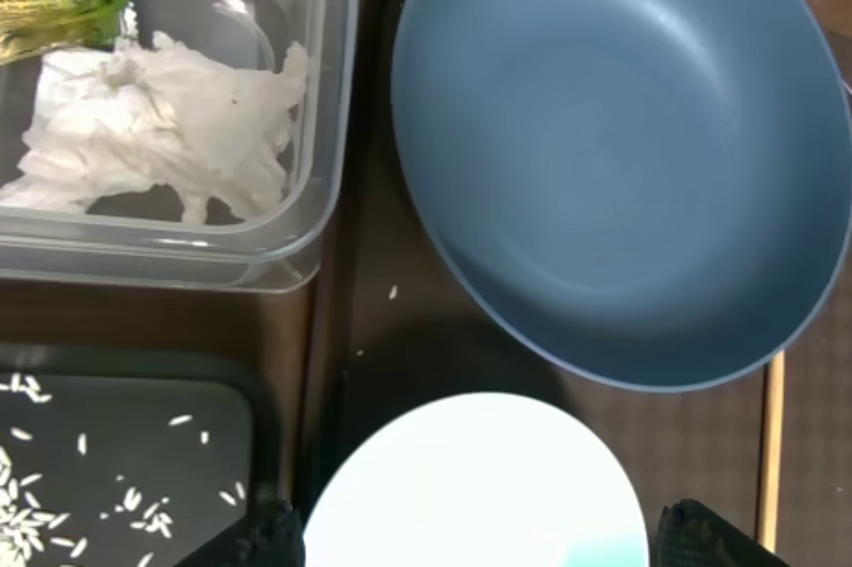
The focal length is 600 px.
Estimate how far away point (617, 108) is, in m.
0.28
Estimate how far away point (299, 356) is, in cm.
22.3
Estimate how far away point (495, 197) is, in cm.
25.2
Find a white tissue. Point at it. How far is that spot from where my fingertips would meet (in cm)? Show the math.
Where the fingertips would meet: at (472, 533), depth ≈ 9.5 cm
White tissue: at (154, 115), depth ≈ 17.9 cm
Forward = object depth − fingertip depth = 17.9 − 9.5 = 8.4 cm
Right of the fingertips ≈ -9.6 cm
Down from the fingertips ≈ -9.5 cm
Distance = √(forward² + right² + down²) = √(8.4² + (-9.6)² + (-9.5)²) = 15.9 cm
